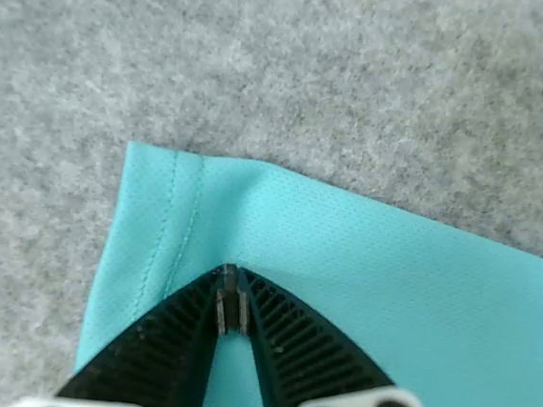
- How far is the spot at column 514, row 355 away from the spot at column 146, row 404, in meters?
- about 0.103 m
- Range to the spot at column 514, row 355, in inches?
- about 4.9 in
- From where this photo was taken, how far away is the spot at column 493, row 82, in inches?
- about 4.9 in
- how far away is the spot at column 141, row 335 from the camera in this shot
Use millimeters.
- about 95 mm
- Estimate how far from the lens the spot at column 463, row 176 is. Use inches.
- about 5.0 in
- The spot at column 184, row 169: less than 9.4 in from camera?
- yes
